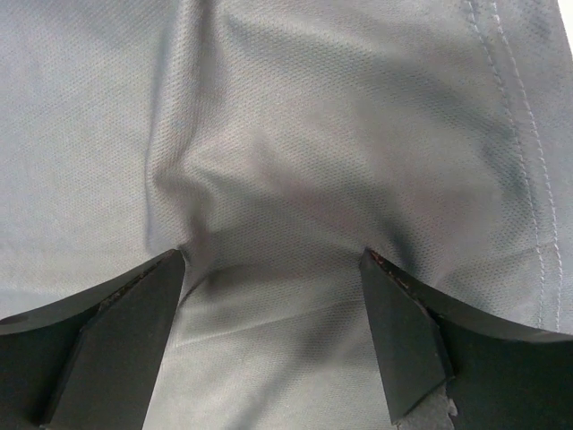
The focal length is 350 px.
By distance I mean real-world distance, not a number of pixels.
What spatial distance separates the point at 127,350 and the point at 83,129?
9.9 cm

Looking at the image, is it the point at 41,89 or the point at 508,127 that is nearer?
the point at 508,127

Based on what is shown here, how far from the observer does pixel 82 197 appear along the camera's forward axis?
16.2cm

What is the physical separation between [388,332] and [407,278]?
0.020 meters

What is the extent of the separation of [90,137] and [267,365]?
138 mm

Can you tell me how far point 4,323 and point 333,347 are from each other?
0.136 m

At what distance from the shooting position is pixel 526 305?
0.145 meters

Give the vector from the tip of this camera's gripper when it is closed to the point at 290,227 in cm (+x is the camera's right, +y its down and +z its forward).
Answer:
(0.8, -1.3, 0.1)

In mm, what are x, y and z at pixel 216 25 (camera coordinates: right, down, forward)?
(-25, -69, 123)

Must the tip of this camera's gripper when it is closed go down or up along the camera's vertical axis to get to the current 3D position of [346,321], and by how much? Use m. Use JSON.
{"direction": "down", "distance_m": 0.031}

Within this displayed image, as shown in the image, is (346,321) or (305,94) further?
(346,321)

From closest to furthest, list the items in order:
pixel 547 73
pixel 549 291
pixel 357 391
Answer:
pixel 547 73 → pixel 549 291 → pixel 357 391

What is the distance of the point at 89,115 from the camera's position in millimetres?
145

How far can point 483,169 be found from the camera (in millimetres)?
127

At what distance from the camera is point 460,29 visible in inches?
4.39

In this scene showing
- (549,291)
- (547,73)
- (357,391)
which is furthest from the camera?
(357,391)

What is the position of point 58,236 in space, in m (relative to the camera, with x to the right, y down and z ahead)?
(-0.114, 0.008, 0.173)

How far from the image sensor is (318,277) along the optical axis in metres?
0.158

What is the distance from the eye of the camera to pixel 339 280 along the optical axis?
15.6cm

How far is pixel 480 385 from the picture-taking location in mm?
62

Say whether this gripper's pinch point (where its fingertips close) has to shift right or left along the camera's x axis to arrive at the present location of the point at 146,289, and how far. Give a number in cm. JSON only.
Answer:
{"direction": "left", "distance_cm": 3.9}

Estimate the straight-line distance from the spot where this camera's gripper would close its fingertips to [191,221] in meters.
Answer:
0.040

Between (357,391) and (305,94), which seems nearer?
(305,94)

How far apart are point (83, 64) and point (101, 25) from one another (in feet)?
0.057

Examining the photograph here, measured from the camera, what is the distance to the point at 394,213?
5.50 inches

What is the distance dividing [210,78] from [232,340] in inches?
4.97

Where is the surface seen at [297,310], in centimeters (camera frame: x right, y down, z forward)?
(0.5, 4.3, 16.7)
